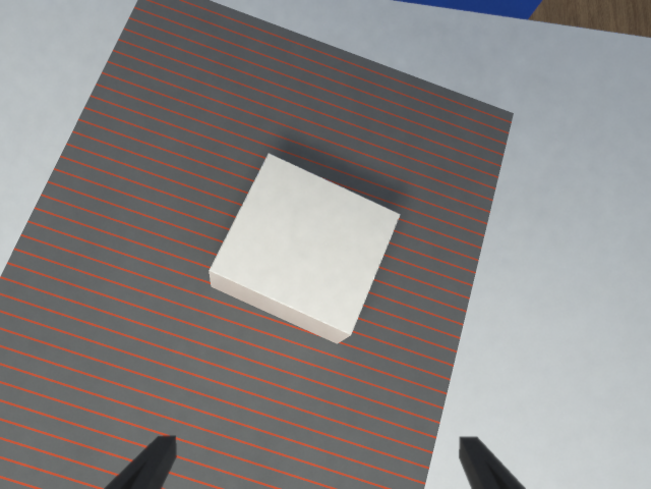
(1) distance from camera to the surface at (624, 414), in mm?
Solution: 441 mm.
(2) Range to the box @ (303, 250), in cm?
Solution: About 38.2 cm.
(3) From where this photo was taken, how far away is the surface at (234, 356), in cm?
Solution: Roughly 40.9 cm.
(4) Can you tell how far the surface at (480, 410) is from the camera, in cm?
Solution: 42.5 cm from the camera.
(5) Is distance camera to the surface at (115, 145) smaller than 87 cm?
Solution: yes
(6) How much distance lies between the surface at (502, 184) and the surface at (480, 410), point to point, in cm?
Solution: 17.5 cm
